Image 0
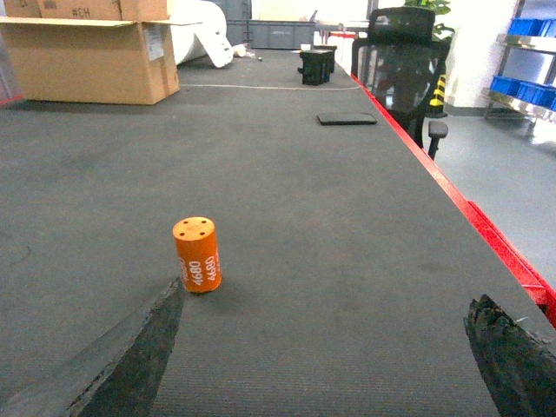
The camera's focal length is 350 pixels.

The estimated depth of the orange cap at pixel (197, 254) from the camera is 373 mm.
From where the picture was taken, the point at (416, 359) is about 339 mm away.
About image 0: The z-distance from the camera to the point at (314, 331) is 364 mm.
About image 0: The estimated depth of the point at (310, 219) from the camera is 559 mm.
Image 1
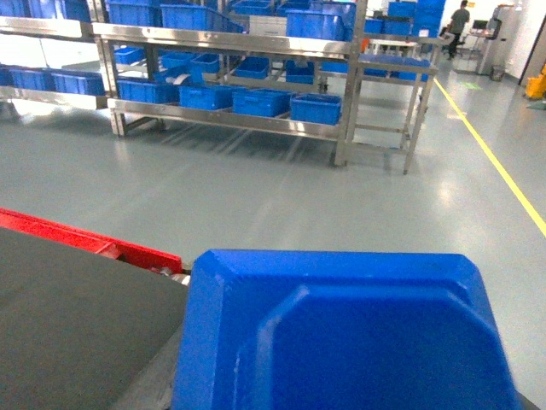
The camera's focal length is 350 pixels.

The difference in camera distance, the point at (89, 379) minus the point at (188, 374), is 231 mm.
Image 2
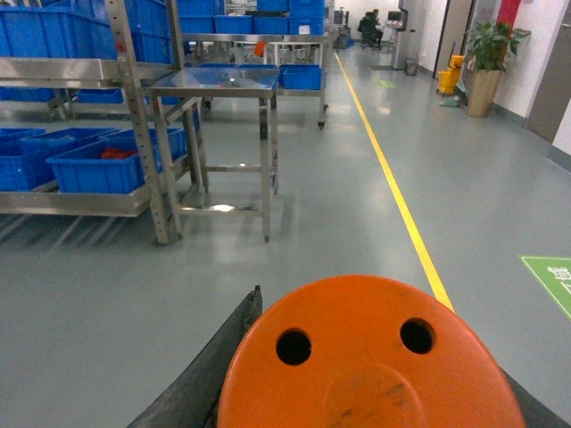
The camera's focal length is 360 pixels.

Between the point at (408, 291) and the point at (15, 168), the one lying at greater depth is the point at (15, 168).
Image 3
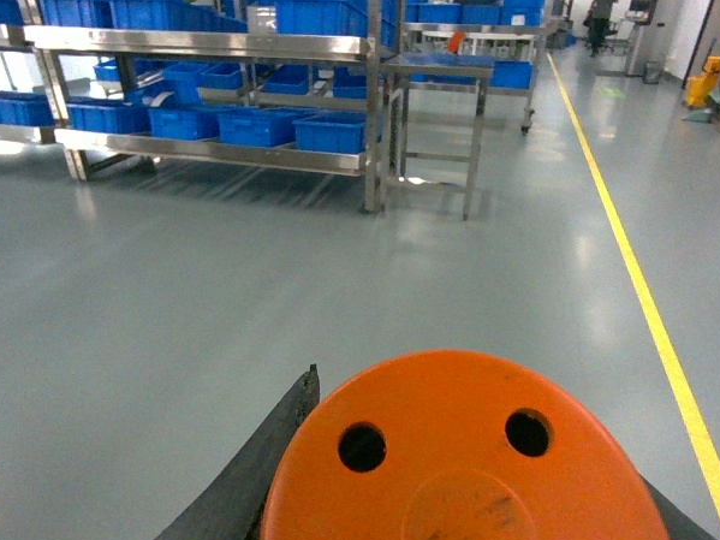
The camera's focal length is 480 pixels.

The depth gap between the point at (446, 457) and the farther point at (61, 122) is 2841 mm.
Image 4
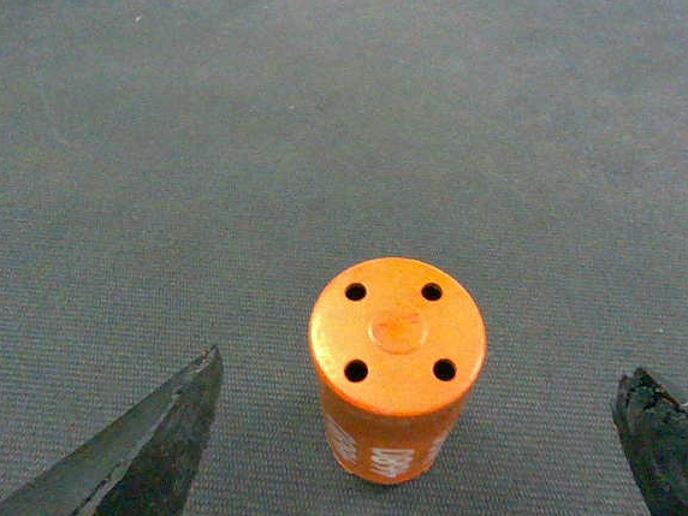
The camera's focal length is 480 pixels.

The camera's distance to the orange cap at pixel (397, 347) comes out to 116 mm.
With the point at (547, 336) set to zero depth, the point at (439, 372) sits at -91 mm.
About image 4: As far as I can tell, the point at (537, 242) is 242 mm from the camera.
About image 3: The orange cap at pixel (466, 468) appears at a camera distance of 73 mm.
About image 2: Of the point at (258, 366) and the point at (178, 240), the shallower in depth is the point at (258, 366).
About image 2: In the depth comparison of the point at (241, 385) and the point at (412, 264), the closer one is the point at (241, 385).
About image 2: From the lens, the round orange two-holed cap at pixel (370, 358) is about 71 mm away.
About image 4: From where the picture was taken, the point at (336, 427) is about 134 mm away.
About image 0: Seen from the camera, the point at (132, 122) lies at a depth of 998 mm.
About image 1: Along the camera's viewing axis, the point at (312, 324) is 59 mm out.
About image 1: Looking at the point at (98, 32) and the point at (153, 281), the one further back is the point at (98, 32).
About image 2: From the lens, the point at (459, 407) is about 68 mm away.
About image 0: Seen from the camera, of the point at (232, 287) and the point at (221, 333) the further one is the point at (232, 287).
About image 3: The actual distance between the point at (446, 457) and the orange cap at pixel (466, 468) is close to 3 mm.
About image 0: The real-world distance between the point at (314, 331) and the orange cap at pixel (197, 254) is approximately 147 mm.
